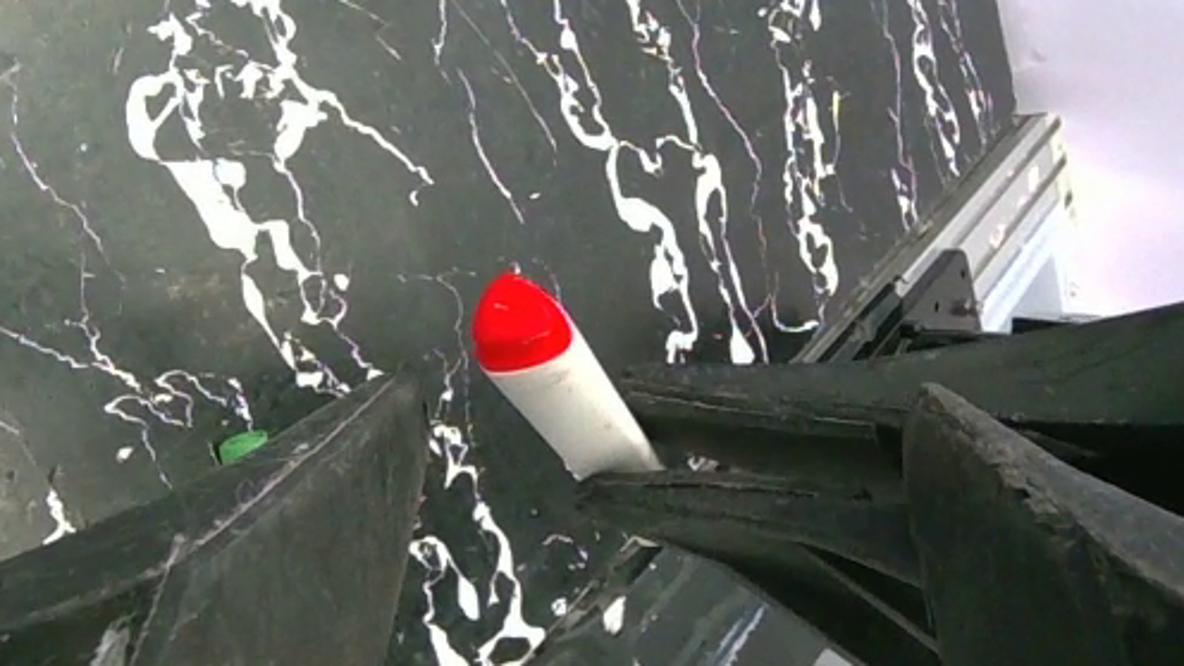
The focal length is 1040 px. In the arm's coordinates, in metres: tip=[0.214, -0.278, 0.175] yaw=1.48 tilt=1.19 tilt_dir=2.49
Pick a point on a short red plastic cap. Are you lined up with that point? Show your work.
Short red plastic cap: at (516, 321)
Going straight down, the gripper lands at: (135, 362)
Offset right in the image ≈ -0.025 m, ignoring height (the point only appears right of the landing spot because of the viewpoint)
Offset up in the image ≈ 0.012 m
Image right, in the arm's axes = (cos(yaw), sin(yaw)) = (cos(1.48), sin(1.48)) = (0.091, 0.996)
Image up, in the arm's axes = (-sin(yaw), cos(yaw)) = (-0.996, 0.091)
Move = offset right × image right + offset up × image up = -0.025 × (0.091, 0.996) + 0.012 × (-0.996, 0.091) = (-0.014, -0.024) m
Goal = tip + move = (0.214, -0.278) + (-0.014, -0.024) = (0.200, -0.302) m
Distance to move = √((-0.014)² + (-0.024)²) = 0.028 m
Lined up (within 0.02 m)? 0.028 ≥ 0.02, so no
